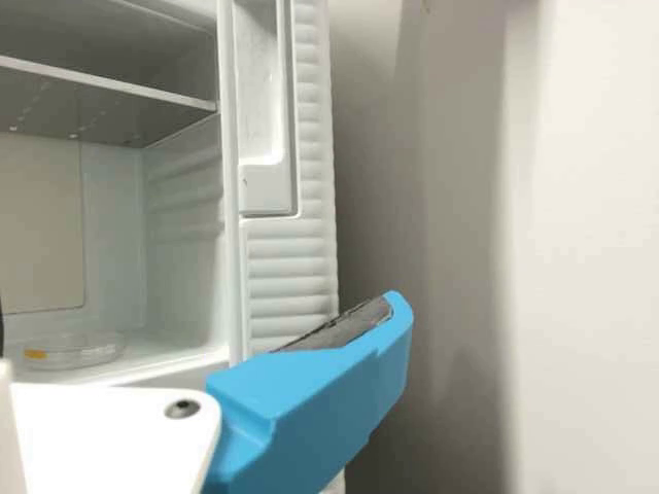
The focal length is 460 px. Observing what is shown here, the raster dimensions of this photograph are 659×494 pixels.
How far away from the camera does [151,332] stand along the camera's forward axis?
26.52 inches

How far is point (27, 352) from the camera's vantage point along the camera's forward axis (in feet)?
1.622

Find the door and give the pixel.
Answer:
(290, 268)
